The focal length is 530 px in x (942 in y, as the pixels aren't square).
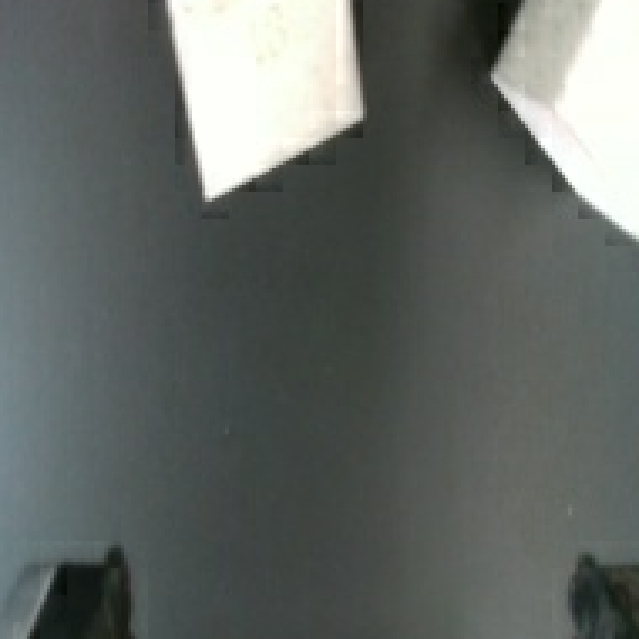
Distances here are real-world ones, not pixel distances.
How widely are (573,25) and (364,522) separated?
0.088 m

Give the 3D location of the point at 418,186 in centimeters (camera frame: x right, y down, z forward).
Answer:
(2.5, -1.9, 13.3)

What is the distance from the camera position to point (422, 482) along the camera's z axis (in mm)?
150

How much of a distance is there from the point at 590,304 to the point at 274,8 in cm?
10.0

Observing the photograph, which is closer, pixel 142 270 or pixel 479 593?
pixel 142 270

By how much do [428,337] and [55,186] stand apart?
0.095 m

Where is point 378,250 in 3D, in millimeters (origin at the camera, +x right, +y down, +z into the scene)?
(15, -10, 135)

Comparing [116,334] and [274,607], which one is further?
[274,607]

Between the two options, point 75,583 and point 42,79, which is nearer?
point 75,583

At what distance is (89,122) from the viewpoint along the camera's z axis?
0.401 feet

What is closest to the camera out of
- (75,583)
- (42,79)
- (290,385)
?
(75,583)

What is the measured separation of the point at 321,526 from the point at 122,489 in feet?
0.177

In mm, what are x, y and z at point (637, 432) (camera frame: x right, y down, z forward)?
(91, 18, 153)

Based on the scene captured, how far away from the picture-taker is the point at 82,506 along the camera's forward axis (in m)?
0.141

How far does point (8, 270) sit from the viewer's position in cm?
12.7

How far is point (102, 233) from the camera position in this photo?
0.418ft

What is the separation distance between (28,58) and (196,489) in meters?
0.071

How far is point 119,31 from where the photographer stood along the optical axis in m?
0.119

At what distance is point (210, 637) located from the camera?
15.3 cm

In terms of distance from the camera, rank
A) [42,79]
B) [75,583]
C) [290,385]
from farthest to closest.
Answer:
[290,385] > [42,79] > [75,583]

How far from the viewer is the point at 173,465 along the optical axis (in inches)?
5.56

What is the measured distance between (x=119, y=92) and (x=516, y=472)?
11.9 cm

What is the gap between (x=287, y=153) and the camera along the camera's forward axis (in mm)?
98
